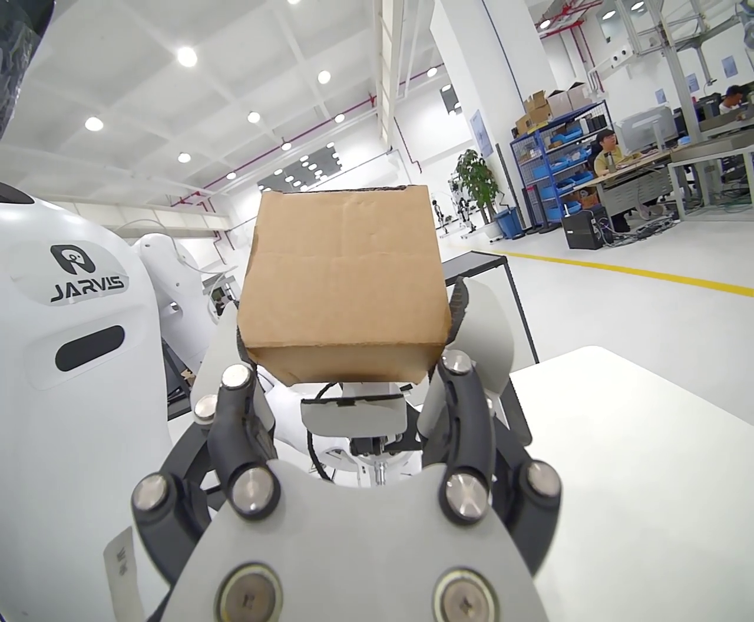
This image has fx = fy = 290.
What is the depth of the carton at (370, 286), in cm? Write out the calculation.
Actual size ~ 7.3 cm
Edge pixels: (242, 293), (445, 282)
Size in the image = sqrt((445 - 242)**2 + (293 - 282)**2) = 203 px
Depth = focal length * actual size / size in the image = 290 * 7.3 / 203 = 10.4 cm
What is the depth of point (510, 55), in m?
3.923
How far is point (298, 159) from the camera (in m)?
6.647
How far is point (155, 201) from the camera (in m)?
5.484
